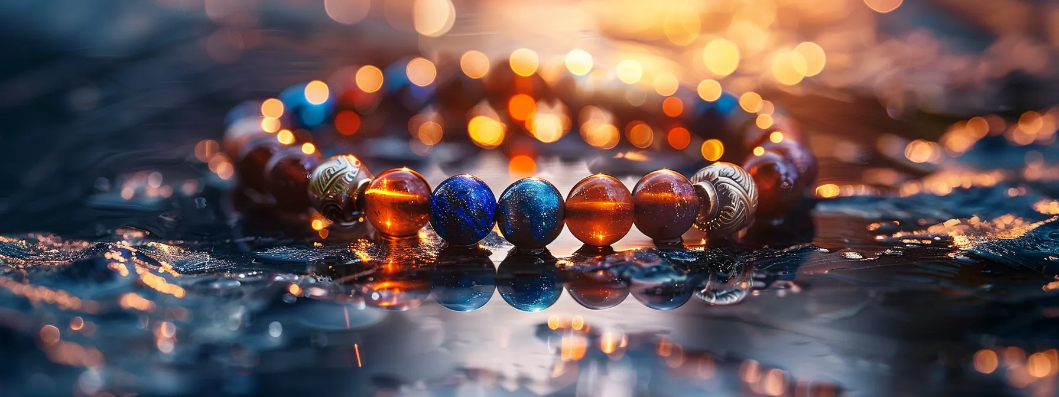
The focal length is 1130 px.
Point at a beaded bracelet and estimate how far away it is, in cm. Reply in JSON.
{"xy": [525, 198], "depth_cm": 12.7}
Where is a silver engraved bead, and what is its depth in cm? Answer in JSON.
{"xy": [724, 199], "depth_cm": 13.4}
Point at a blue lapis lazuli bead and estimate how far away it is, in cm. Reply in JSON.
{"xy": [530, 213], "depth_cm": 12.7}
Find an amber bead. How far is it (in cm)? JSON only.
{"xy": [664, 205], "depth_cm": 12.9}
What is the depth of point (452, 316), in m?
0.116
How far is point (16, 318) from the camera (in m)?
0.114
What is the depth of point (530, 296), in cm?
11.9
